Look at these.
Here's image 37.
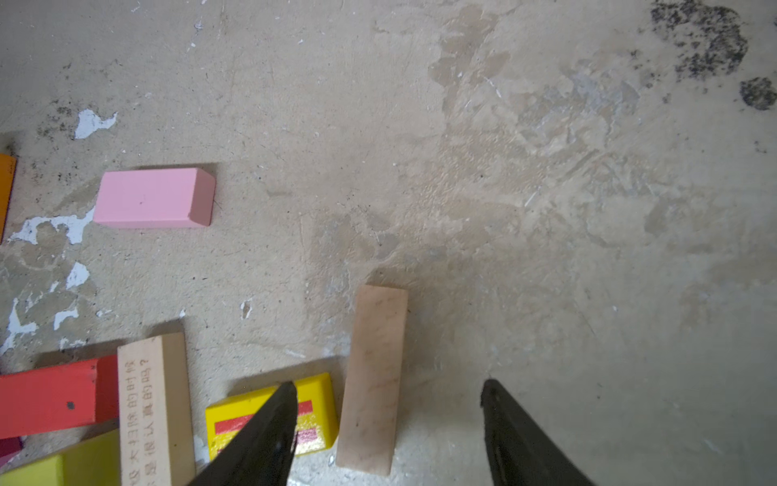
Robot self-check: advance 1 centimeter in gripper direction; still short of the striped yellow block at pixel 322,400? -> yes
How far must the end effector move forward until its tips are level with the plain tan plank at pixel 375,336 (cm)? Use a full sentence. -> The forward offset of the plain tan plank at pixel 375,336 from the gripper's fingertips along the gripper's pointing direction is 3.6 centimeters.
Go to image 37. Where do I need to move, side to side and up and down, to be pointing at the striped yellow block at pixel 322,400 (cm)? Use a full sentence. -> The horizontal and vertical correction to target the striped yellow block at pixel 322,400 is 2.9 centimeters to the left and 3.2 centimeters down.
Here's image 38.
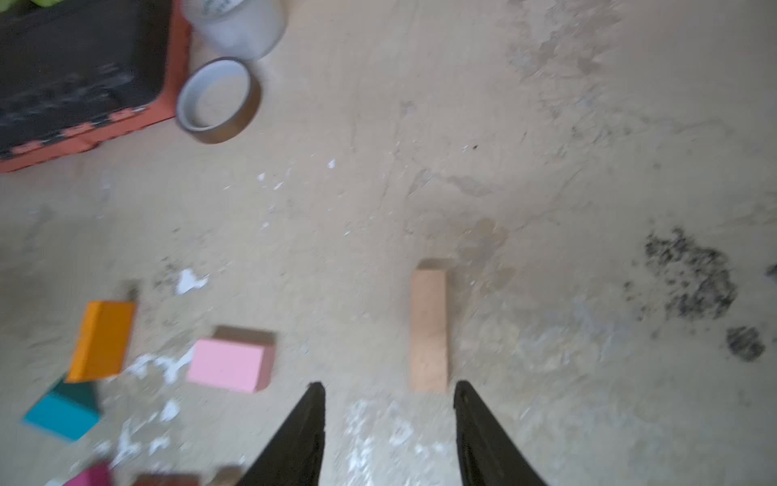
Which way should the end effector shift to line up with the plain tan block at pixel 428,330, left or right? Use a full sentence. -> To grasp the plain tan block at pixel 428,330, the jaws have to slide right.
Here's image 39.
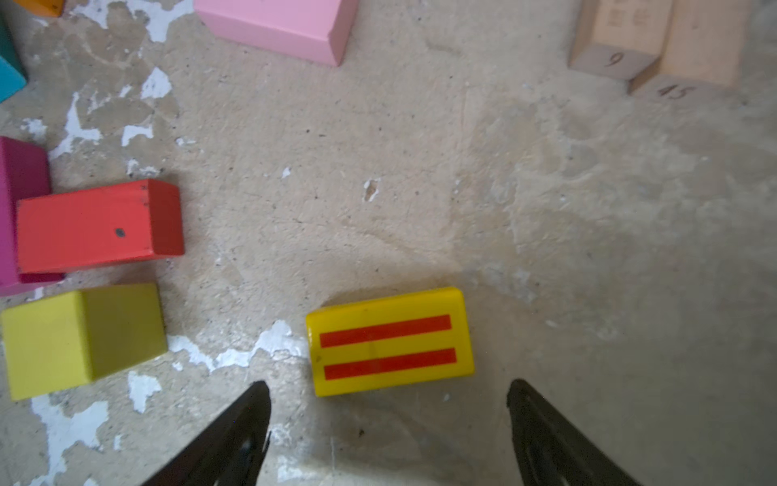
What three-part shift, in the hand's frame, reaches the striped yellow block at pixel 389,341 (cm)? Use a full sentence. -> For the jaws to reach the striped yellow block at pixel 389,341, they need to travel 0.2 centimeters to the right, 1.4 centimeters up and 1.1 centimeters forward.
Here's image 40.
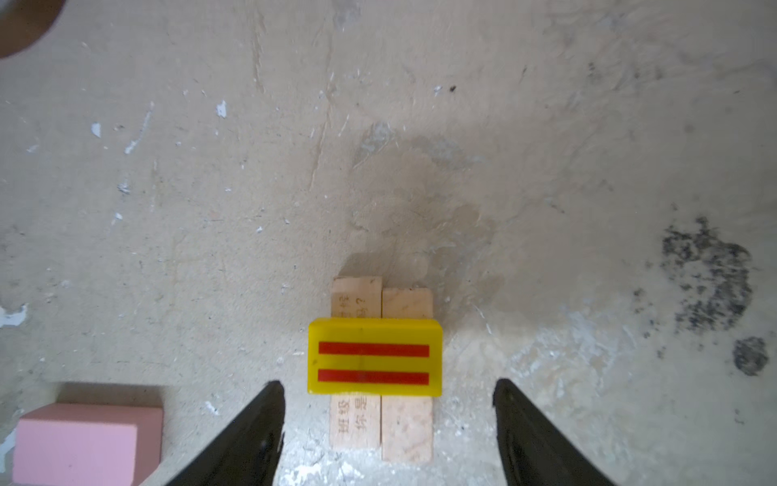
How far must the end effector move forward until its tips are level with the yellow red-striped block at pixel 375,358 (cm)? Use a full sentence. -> Along the tool axis, the yellow red-striped block at pixel 375,358 sits beyond the tool tip by 2.2 centimeters.
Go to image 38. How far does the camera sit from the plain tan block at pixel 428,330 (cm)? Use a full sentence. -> Along the camera's viewing axis, the plain tan block at pixel 428,330 is 18.5 centimeters out.
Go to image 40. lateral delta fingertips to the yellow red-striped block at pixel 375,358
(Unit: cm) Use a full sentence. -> Measured sideways from the fingers, the position of the yellow red-striped block at pixel 375,358 is 0.4 centimeters to the left.
